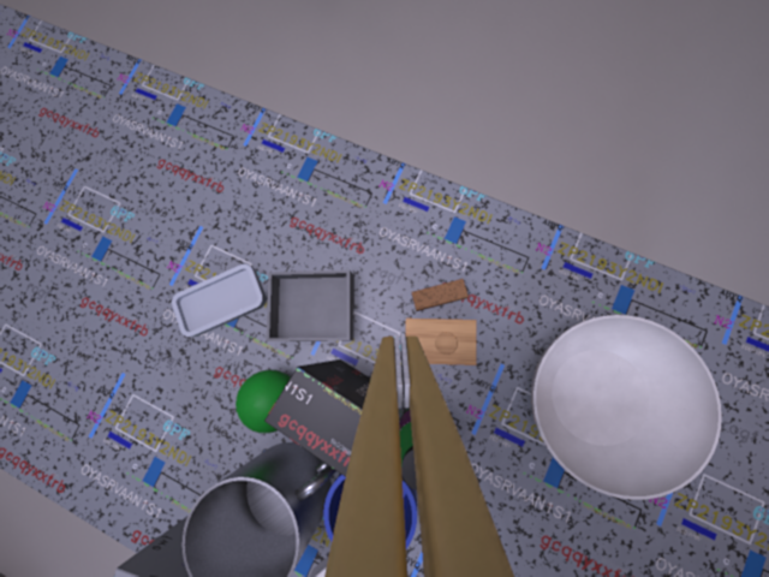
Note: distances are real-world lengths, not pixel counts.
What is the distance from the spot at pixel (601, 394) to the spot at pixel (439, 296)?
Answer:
20.2 cm.
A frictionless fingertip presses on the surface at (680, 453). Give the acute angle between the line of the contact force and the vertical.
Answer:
64 deg.
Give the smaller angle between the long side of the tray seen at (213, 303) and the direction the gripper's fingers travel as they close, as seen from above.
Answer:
22 deg.
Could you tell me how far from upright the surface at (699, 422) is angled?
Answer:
20 deg.
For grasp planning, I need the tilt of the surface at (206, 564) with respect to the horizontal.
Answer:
90 deg.
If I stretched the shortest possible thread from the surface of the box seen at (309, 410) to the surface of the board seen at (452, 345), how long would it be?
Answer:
3.6 cm.
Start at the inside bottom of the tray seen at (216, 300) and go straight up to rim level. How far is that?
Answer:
0.8 cm.
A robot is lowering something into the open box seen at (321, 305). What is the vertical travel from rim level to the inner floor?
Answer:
2.7 cm.
